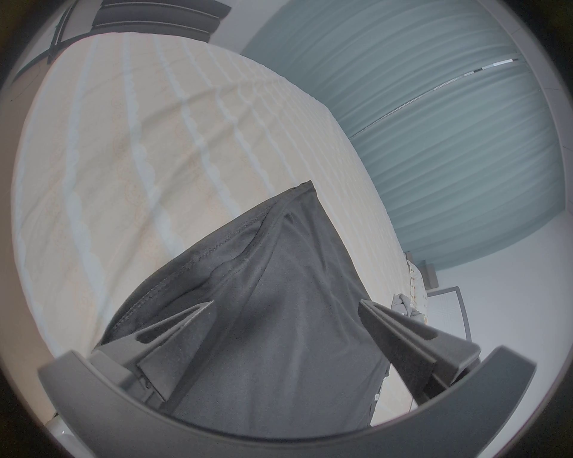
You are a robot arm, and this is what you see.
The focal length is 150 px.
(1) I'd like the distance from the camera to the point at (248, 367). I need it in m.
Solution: Maybe 0.117 m.
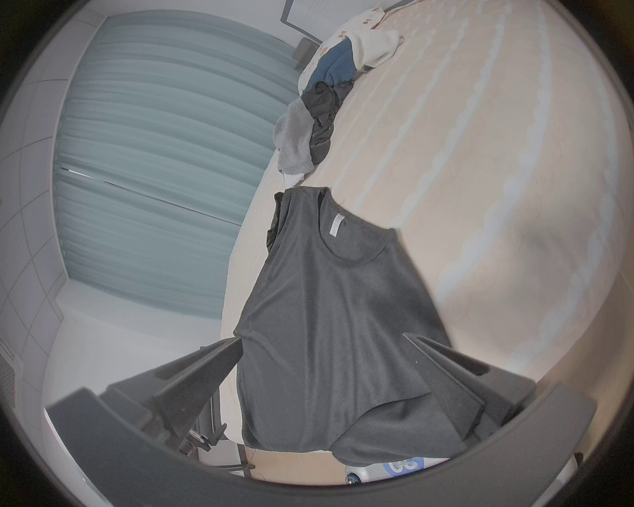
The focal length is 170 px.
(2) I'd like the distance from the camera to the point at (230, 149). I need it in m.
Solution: Maybe 1.225 m.
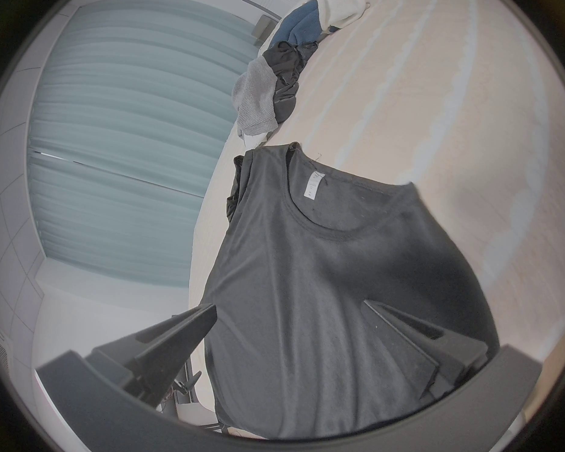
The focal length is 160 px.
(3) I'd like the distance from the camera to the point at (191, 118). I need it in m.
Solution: Maybe 1.079 m.
